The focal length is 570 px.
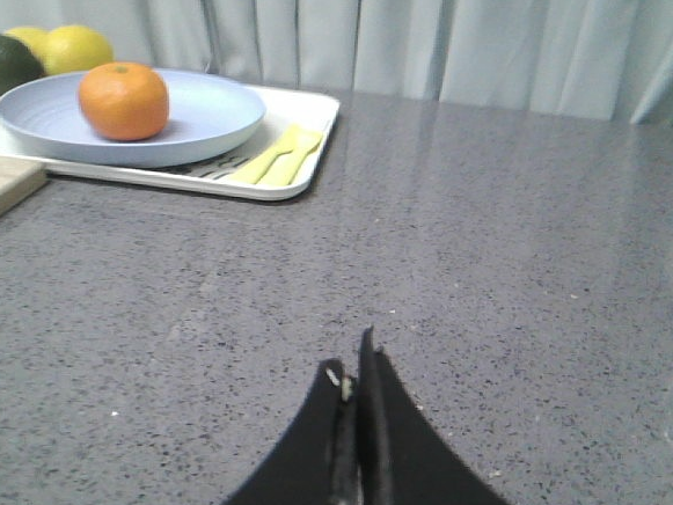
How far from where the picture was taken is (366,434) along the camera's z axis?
0.089 meters

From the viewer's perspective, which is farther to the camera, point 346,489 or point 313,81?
point 313,81

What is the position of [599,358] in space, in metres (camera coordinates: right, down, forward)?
(0.141, 0.057, 0.306)

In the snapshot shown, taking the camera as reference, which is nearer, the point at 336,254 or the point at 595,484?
the point at 595,484

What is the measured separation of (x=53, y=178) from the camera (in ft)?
1.463

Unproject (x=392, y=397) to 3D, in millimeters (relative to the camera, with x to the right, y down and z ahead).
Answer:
(9, 24, 94)

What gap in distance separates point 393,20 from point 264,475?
27.82 inches

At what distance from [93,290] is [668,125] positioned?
68.7cm

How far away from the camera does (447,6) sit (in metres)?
0.674

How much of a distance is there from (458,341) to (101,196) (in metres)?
0.281

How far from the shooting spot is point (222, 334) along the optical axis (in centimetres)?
29.9

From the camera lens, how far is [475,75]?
69.6 centimetres

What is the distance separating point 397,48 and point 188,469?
61.6 centimetres

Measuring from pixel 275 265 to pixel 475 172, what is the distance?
0.250 meters

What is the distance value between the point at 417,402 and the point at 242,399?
8.1 centimetres

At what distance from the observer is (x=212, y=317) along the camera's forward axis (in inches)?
12.19

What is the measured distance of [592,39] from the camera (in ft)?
2.129

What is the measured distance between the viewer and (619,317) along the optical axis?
34.1cm

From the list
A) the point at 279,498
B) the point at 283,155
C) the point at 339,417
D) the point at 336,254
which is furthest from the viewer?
the point at 283,155

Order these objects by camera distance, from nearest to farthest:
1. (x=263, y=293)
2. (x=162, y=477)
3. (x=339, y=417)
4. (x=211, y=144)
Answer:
(x=339, y=417)
(x=162, y=477)
(x=263, y=293)
(x=211, y=144)

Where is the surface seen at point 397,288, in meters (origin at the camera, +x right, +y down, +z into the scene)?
(0.038, 0.022, 0.348)

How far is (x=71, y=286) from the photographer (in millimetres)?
327

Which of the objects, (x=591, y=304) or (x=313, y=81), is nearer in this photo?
(x=591, y=304)
